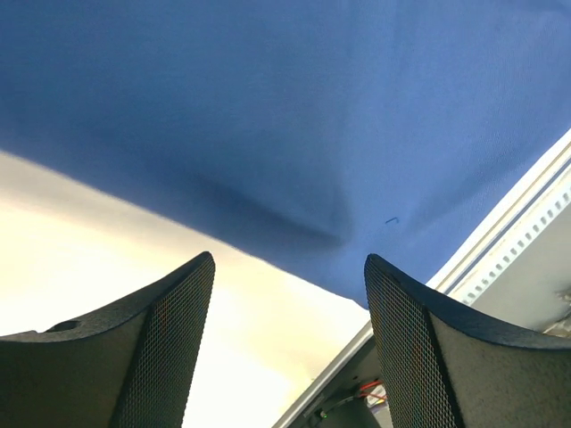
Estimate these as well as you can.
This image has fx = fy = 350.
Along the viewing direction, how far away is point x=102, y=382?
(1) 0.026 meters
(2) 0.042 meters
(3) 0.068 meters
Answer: (3)
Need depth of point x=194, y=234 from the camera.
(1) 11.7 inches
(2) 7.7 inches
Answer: (2)
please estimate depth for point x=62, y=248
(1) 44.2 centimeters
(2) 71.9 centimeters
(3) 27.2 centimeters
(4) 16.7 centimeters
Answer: (4)
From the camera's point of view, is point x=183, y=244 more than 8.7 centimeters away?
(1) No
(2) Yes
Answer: (2)
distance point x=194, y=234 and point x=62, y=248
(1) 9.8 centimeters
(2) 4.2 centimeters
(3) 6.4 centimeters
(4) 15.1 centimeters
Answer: (3)
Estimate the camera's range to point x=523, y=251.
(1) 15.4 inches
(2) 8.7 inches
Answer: (1)
